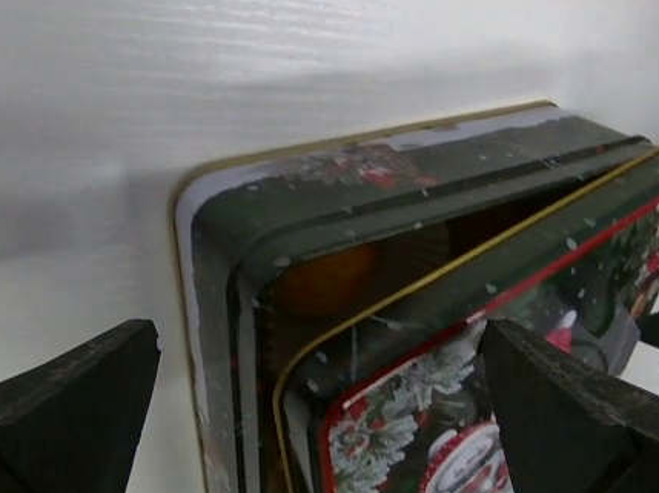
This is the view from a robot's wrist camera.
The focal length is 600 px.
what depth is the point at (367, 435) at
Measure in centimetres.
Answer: The point at (367, 435) sits about 14.6 centimetres away.
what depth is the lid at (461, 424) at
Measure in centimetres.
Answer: The lid at (461, 424) sits about 17.8 centimetres away.
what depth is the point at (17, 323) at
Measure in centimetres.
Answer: The point at (17, 323) sits about 16.8 centimetres away.
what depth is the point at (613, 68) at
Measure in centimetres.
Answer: The point at (613, 68) sits about 25.5 centimetres away.
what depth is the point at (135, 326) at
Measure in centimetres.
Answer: The point at (135, 326) sits about 13.8 centimetres away.
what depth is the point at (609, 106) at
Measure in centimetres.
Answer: The point at (609, 106) sits about 26.5 centimetres away.
